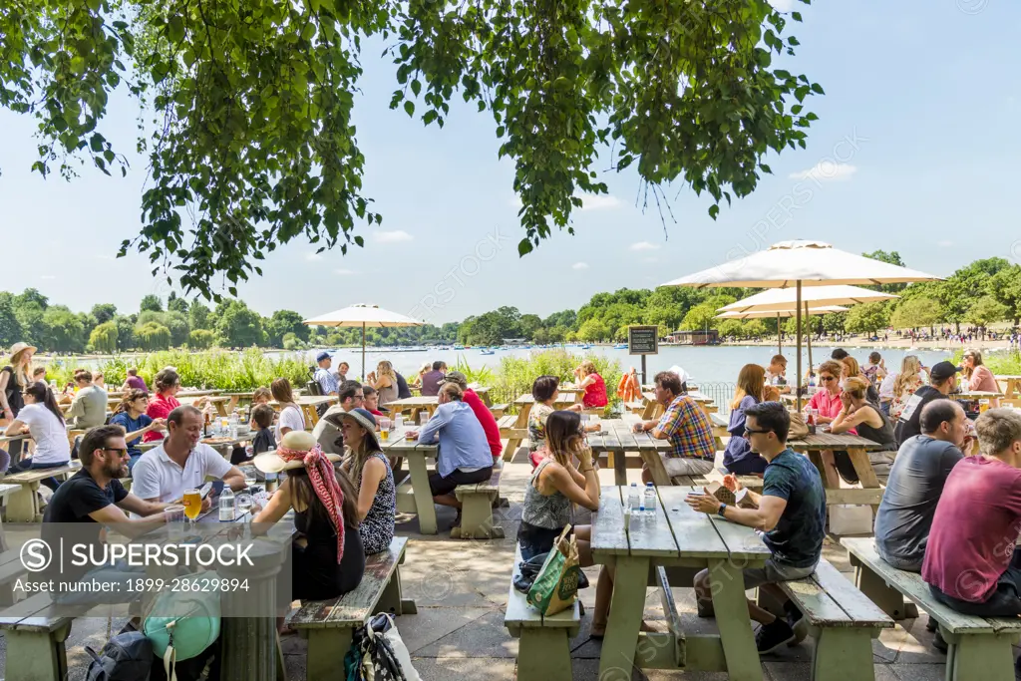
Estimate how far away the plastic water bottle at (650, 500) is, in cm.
326.9
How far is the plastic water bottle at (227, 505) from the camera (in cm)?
331.7
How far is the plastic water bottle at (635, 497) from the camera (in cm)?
341.0
